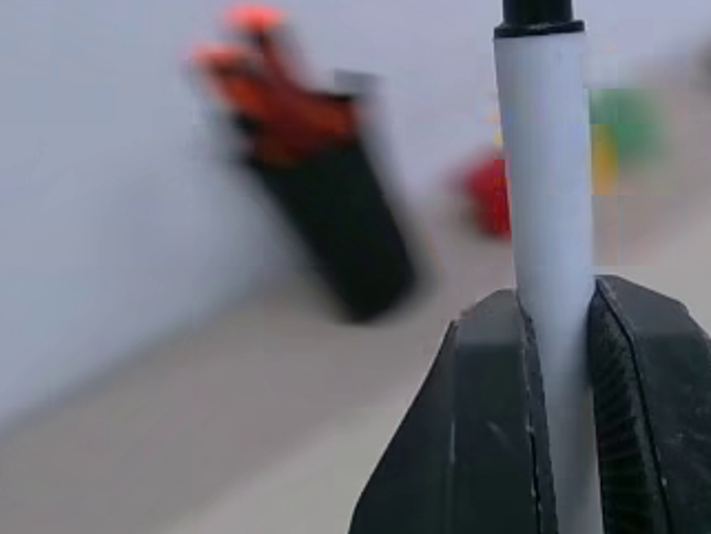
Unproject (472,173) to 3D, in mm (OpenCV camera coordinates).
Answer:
(74, -59, 545)

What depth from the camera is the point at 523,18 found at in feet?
0.293

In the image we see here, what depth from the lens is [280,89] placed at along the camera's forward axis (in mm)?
463

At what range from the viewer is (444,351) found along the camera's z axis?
83 millimetres

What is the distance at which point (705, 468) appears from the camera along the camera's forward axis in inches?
2.49

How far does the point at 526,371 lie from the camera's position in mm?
77

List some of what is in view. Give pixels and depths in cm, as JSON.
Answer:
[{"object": "white marker", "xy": [548, 298], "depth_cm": 9.3}]

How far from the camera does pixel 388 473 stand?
0.234ft

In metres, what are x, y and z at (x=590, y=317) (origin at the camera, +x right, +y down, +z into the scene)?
(0.025, 0.005, 0.092)

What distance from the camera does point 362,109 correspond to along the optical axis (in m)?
0.480

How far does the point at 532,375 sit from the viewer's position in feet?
0.255

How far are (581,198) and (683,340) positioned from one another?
0.021 meters
